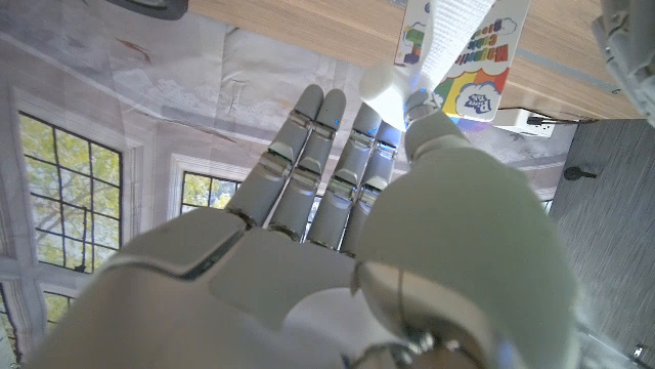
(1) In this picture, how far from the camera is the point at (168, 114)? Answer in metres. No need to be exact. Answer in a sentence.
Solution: From where the picture was taken, the point at (168, 114) is about 0.46 meters away.
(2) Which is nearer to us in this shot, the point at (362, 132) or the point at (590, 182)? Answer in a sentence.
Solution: Of the point at (362, 132) and the point at (590, 182), the shallower in depth is the point at (362, 132).
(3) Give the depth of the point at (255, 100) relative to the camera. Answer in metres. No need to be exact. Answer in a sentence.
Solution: From the viewpoint of this photo, the point at (255, 100) is 0.49 meters away.
